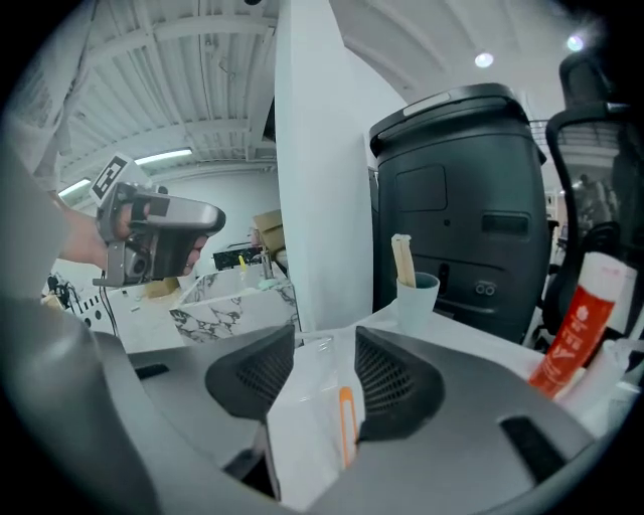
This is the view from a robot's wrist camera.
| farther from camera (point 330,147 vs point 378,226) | Point 378,226 |
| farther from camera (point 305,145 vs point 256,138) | Point 256,138 |
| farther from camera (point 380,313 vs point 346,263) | Point 346,263 |
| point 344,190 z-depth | 0.408 meters |
